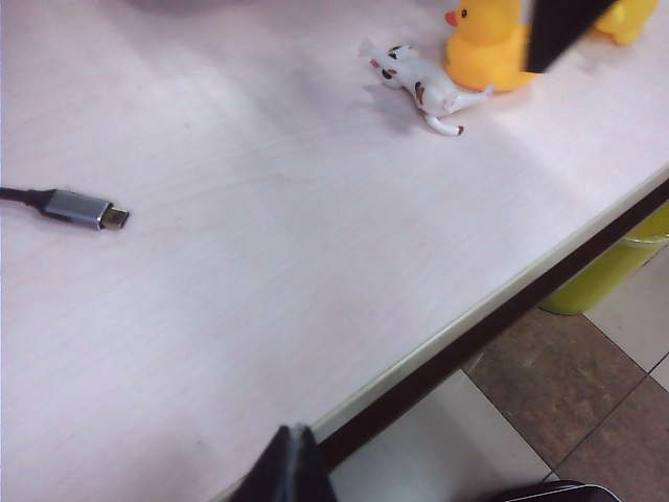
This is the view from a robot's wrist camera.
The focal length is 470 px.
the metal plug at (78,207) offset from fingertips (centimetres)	left 8.8; up 0.9; forward 9.5
